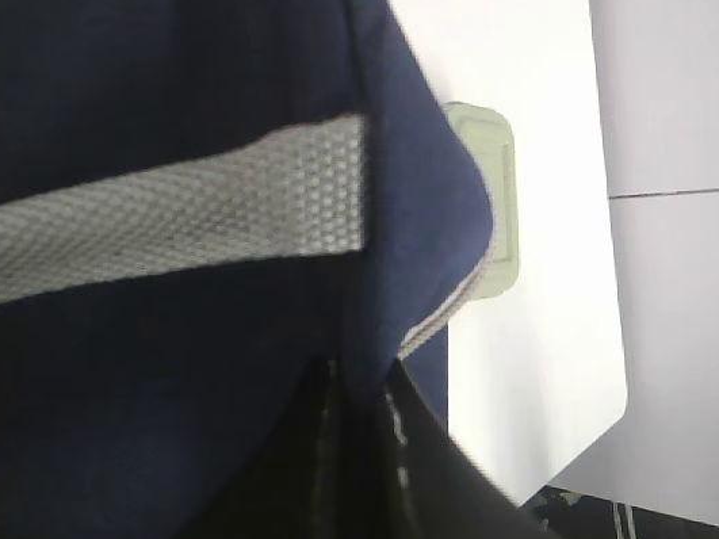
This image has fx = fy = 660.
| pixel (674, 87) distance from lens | 715 millimeters. |
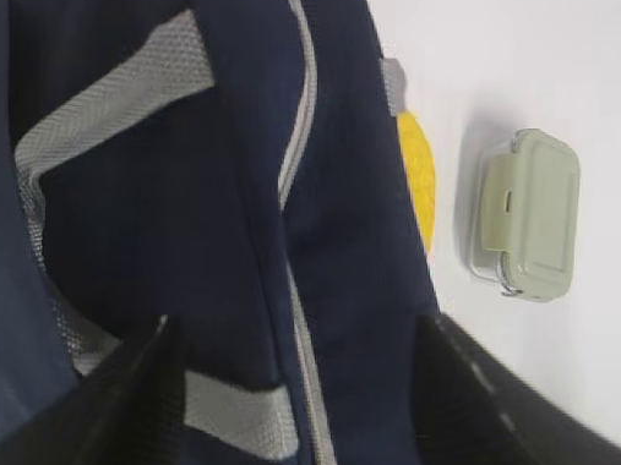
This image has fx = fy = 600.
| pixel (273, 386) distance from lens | 166 millimeters. |
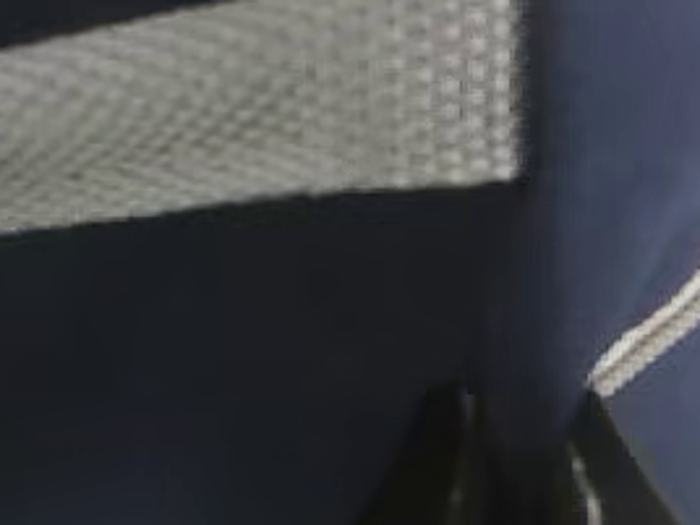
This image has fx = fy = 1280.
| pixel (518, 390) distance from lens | 105 millimeters. |
